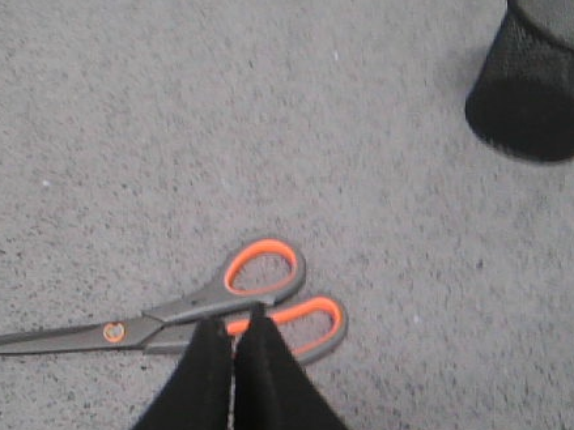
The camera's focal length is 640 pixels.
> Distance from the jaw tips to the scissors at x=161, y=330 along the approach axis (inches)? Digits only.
7.4
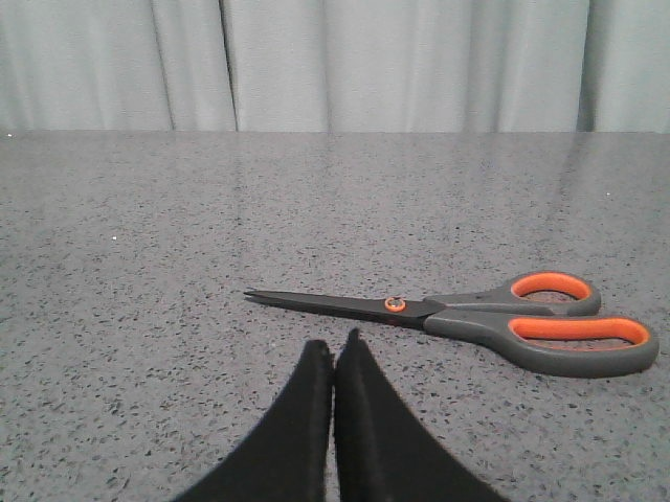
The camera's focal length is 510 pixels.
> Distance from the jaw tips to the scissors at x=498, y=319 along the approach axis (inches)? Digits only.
4.7
